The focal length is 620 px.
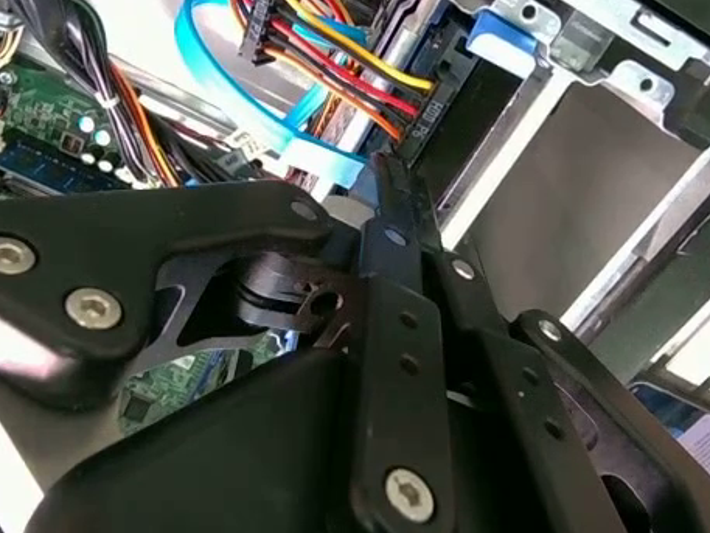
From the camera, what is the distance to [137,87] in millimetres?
309

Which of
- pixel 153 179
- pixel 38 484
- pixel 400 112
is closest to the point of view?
pixel 38 484

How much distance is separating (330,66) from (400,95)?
0.064 feet

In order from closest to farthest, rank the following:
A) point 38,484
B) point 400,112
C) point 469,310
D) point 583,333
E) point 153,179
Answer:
1. point 38,484
2. point 469,310
3. point 400,112
4. point 583,333
5. point 153,179

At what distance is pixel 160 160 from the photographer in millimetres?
259

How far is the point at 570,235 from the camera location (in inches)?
9.27

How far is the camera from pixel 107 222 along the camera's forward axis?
3.35 inches

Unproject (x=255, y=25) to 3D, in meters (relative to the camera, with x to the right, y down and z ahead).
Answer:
(-0.025, -0.061, 0.151)

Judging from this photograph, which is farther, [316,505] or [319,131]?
[319,131]

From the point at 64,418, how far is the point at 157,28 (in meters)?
0.27

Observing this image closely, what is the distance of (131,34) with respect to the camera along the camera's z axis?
299 mm

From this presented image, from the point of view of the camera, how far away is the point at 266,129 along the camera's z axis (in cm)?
16.3

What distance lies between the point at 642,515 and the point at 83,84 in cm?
23.9

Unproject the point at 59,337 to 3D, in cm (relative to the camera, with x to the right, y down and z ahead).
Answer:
(-3.2, 0.8, 6.6)

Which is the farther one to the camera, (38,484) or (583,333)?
(583,333)

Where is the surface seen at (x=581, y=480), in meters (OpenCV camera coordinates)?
(0.028, 0.027, 0.078)

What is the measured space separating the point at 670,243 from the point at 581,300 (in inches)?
1.10

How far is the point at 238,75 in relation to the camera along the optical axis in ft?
1.01

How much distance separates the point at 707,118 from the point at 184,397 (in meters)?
0.34

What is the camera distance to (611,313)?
0.563 ft

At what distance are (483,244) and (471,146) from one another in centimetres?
14.9

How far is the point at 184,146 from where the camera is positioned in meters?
0.26

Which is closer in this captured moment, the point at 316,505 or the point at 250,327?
the point at 316,505
